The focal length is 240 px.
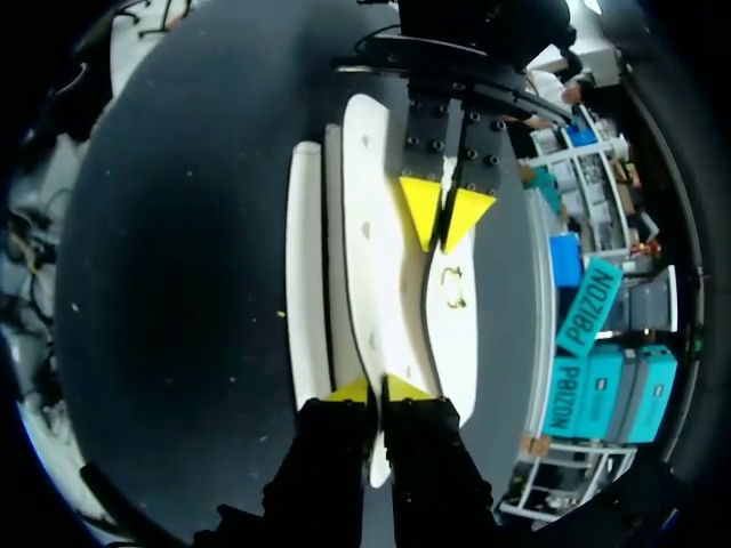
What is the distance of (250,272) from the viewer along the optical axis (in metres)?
0.117

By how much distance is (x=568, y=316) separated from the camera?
0.665 metres

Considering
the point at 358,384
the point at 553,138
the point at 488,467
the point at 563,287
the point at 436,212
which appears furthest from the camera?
the point at 553,138

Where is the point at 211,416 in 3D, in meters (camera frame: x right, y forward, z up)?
(-0.088, 0.092, -0.070)

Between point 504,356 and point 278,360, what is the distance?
12.91 inches

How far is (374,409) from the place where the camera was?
0.088 metres

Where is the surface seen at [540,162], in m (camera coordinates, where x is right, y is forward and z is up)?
(1.843, 2.031, 1.370)

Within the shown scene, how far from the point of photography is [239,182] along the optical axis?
113 millimetres

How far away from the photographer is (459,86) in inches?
3.60

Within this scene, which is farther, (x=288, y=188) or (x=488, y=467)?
(x=488, y=467)

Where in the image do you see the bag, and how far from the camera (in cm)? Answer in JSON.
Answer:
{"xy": [372, 251], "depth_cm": 10.9}

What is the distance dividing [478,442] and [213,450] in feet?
1.074

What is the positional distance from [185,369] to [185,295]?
0.124ft

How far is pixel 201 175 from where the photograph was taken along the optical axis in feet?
0.320

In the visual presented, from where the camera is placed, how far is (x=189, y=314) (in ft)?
0.305

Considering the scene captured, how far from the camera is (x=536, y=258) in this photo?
764 millimetres

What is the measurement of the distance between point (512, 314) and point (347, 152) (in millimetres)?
359
